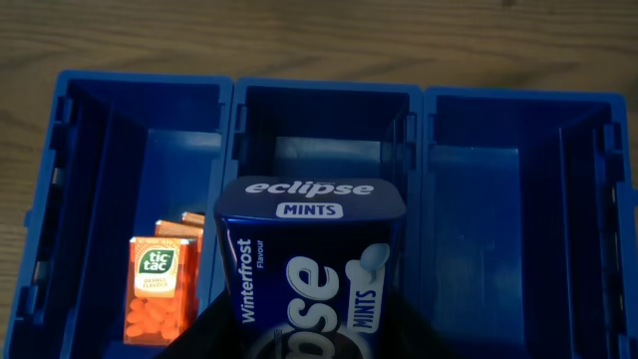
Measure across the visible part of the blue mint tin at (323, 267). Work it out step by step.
Physical size ≈ 3.2 cm
Opposite edges: (224, 267), (391, 267)
Size in pixels = 391 − 224 = 167 px
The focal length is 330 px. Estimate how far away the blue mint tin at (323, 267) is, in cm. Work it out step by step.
Distance from the camera = focal length × physical size ÷ size in pixels = 330 × 3.2 ÷ 167 = 6.3 cm
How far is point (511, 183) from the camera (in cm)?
23.8
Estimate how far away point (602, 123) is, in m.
0.166
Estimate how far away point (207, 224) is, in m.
0.160
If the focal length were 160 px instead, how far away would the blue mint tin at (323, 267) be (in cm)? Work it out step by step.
Distance from the camera = focal length × physical size ÷ size in pixels = 160 × 3.2 ÷ 167 = 3.1 cm
